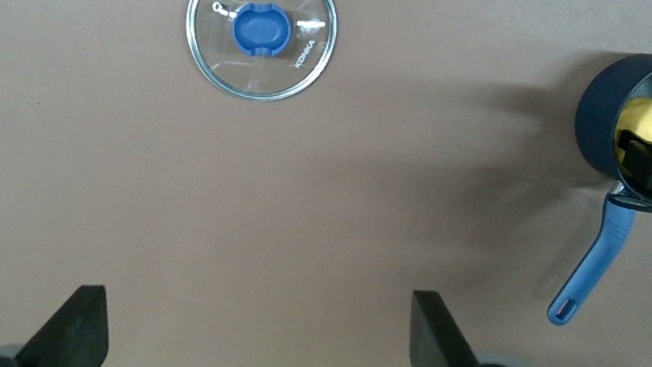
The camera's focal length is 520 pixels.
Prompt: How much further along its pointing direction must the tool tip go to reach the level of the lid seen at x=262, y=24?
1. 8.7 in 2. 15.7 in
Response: 2. 15.7 in

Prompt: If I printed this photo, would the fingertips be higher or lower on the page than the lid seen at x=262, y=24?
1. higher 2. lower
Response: 2. lower

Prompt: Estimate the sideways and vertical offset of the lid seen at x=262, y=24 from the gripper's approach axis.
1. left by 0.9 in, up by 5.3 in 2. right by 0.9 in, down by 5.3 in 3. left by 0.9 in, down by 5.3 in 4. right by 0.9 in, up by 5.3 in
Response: 1. left by 0.9 in, up by 5.3 in

